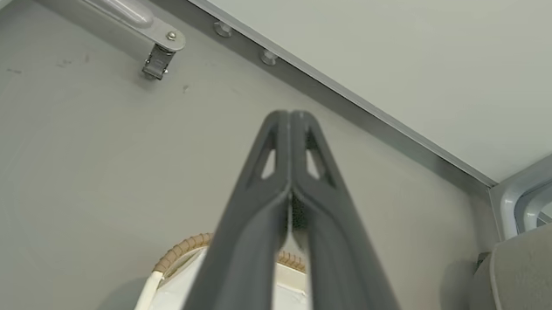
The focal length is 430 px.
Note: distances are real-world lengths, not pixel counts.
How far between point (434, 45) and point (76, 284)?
0.608m

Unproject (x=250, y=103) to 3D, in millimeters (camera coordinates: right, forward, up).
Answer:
(-43, 744, 91)

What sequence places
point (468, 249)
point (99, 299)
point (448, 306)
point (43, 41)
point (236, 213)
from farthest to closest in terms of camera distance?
point (468, 249), point (448, 306), point (43, 41), point (99, 299), point (236, 213)

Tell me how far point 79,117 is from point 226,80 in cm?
26.2

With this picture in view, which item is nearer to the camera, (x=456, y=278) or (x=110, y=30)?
(x=110, y=30)

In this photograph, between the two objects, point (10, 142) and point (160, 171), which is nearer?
point (10, 142)

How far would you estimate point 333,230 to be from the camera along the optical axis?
72 mm

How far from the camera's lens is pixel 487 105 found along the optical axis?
760 millimetres

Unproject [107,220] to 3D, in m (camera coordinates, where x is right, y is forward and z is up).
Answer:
(-0.198, 0.520, -0.076)

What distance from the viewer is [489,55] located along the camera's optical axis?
2.232 feet

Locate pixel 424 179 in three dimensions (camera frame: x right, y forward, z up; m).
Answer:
(0.312, 0.906, -0.049)

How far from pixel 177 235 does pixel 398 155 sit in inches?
20.54

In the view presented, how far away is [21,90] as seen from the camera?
1.753 feet

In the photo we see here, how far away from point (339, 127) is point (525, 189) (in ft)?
1.334

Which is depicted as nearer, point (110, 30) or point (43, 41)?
point (43, 41)

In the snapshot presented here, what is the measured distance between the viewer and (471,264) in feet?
2.795

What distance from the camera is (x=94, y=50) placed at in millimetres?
624

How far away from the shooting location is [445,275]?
2.614 ft

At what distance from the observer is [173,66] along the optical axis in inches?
27.16

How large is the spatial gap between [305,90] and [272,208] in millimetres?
781

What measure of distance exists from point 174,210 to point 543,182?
0.747 m

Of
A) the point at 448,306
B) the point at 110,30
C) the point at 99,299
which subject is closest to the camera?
the point at 99,299

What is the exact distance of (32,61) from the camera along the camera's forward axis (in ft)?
1.846
